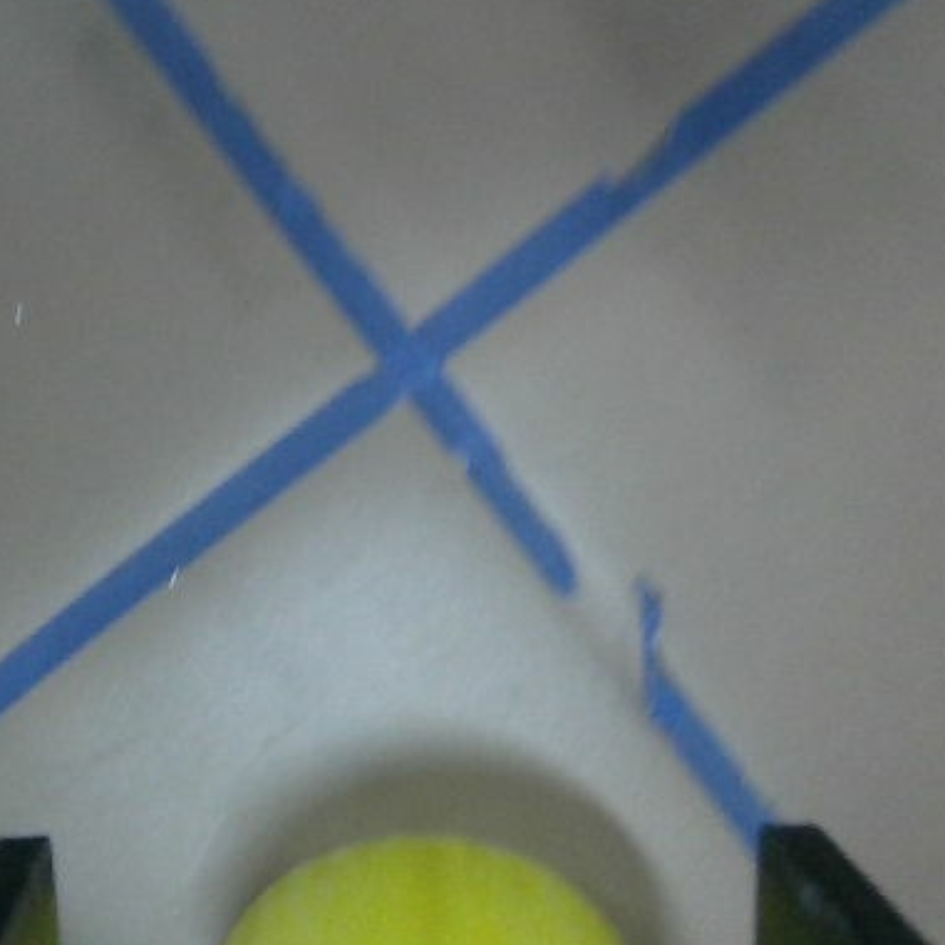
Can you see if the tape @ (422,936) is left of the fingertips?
No
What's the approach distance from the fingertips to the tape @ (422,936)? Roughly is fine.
Looks like 77 millimeters.
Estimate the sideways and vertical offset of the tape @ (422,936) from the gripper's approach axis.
Move the gripper 11 millimeters right and 55 millimeters down.
